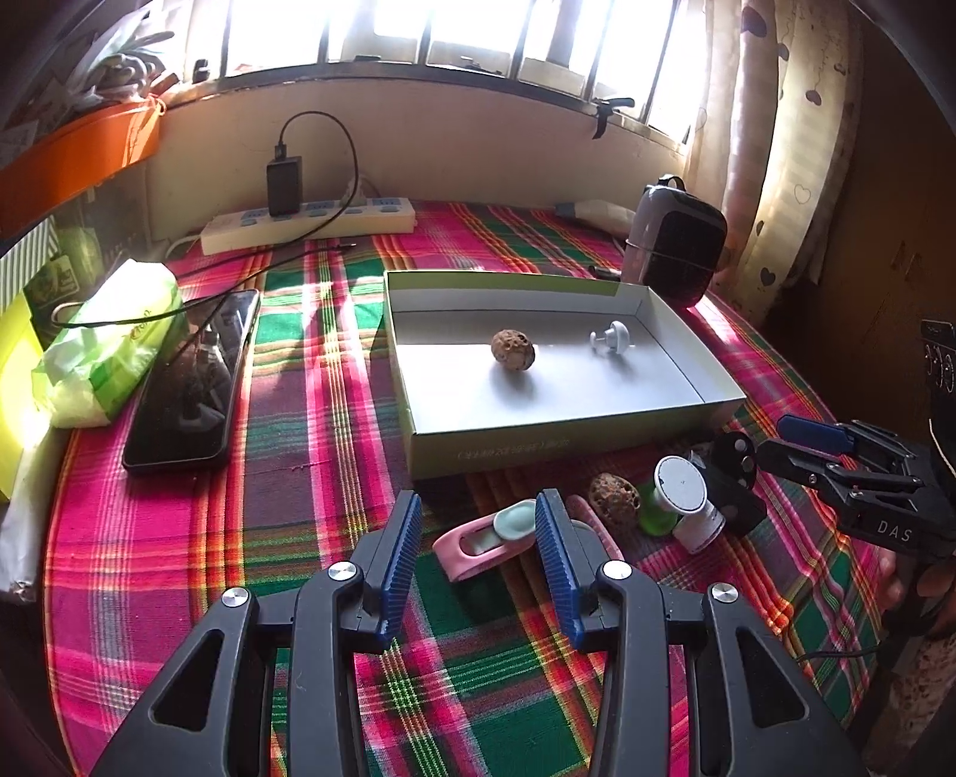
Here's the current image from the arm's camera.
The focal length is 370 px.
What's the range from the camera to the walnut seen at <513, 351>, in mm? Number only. 223
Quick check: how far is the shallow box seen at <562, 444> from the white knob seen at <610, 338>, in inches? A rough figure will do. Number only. 5
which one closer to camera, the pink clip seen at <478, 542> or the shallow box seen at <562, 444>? pink clip
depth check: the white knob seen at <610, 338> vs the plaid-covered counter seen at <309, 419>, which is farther white knob
